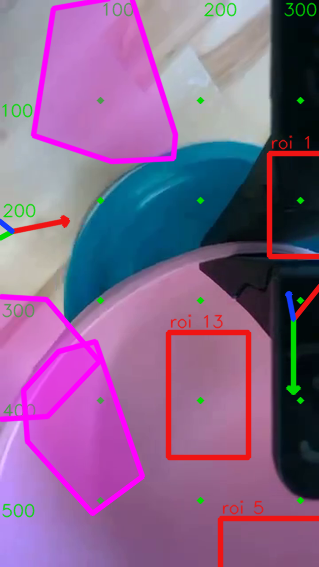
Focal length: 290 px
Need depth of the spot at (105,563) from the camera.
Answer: Around 4.8 in.
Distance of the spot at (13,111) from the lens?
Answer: Around 7.9 in.
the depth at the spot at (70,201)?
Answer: Around 9.0 in.
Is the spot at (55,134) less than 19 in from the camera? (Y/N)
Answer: Y.
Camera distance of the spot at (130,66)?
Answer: Around 8.3 in.
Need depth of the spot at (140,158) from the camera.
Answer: Around 9.1 in.
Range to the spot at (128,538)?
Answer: Around 5.0 in.
